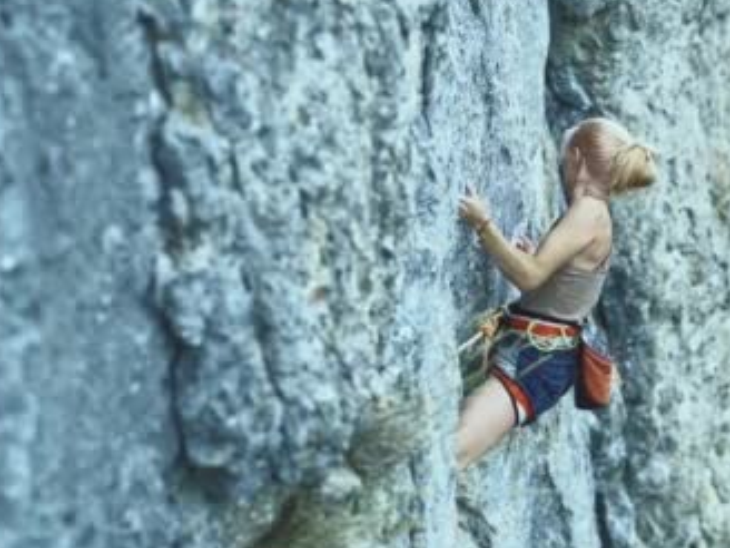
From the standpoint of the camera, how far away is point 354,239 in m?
5.52

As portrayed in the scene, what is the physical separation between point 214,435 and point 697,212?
236 inches

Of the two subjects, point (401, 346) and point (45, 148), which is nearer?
point (45, 148)

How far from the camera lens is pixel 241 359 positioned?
5.18 metres

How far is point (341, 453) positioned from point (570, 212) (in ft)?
7.27

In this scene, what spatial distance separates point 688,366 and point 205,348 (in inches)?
242

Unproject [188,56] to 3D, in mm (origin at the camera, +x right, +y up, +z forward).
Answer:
(-509, 624, 4901)

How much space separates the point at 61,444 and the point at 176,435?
538 mm

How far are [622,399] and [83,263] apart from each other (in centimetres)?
611

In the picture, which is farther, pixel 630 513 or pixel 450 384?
pixel 630 513

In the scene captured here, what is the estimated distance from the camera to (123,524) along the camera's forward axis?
4.94 m

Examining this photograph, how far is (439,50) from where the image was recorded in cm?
618

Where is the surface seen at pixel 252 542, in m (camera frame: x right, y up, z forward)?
(-0.37, -0.89, 5.61)

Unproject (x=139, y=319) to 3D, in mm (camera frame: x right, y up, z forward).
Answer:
(-652, -132, 4902)

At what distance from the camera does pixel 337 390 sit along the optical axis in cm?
550

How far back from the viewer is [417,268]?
19.8ft

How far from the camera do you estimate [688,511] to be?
10829 mm

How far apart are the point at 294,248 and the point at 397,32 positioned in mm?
856

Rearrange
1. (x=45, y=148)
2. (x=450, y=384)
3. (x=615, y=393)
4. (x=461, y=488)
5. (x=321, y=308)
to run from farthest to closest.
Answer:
1. (x=615, y=393)
2. (x=461, y=488)
3. (x=450, y=384)
4. (x=321, y=308)
5. (x=45, y=148)

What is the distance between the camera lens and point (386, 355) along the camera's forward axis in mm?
5776

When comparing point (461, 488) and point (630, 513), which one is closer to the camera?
point (461, 488)

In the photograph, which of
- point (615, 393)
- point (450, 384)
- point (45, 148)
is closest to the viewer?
point (45, 148)

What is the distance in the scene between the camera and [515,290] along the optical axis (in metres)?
8.06
